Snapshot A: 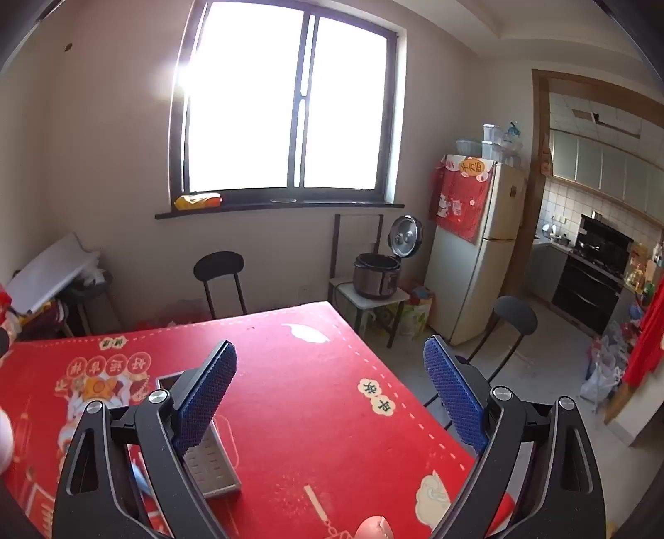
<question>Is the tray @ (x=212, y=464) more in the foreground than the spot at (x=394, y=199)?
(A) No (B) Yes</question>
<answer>B</answer>
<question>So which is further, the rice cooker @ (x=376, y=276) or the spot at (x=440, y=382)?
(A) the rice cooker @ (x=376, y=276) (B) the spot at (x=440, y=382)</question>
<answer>A</answer>
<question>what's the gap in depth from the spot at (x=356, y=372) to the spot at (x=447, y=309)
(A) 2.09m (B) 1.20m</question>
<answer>B</answer>
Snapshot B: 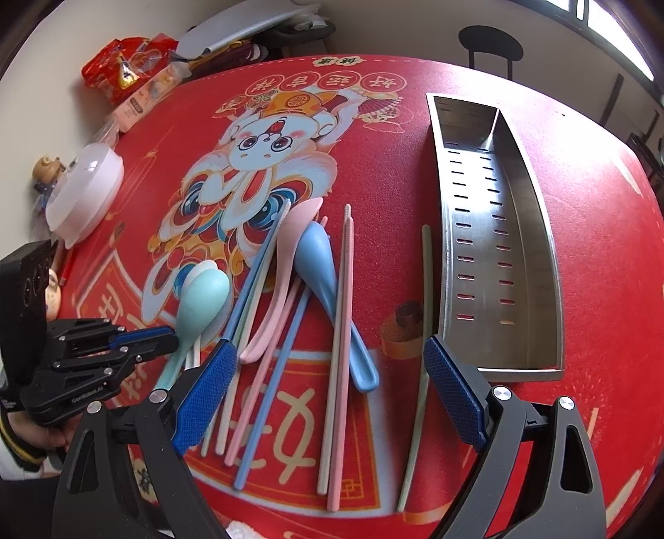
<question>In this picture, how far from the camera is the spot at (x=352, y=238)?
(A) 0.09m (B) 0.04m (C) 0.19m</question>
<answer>C</answer>
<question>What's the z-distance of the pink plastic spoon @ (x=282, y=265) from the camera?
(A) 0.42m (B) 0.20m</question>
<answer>B</answer>
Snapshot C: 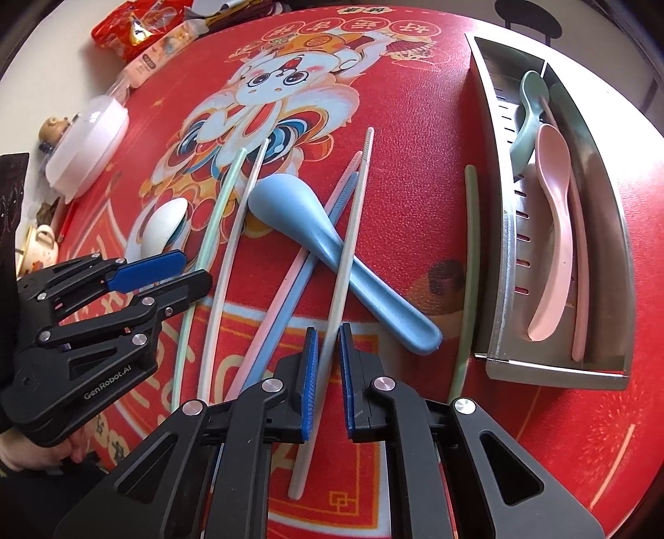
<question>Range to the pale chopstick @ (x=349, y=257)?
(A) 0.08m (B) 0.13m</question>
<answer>B</answer>
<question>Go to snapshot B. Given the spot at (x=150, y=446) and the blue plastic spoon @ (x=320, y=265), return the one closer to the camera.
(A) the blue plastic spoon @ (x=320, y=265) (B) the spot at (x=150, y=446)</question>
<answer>B</answer>
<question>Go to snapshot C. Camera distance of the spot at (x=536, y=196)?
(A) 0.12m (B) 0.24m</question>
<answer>A</answer>
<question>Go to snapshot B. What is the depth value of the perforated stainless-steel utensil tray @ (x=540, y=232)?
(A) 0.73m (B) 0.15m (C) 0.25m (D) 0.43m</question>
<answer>B</answer>
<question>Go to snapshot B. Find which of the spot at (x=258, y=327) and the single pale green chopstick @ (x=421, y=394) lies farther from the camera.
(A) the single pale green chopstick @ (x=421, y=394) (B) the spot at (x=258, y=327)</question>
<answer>B</answer>
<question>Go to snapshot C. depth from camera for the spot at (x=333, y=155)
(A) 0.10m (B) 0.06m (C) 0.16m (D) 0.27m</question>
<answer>C</answer>
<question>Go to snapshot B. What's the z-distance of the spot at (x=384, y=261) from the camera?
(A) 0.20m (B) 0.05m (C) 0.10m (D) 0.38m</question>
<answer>A</answer>
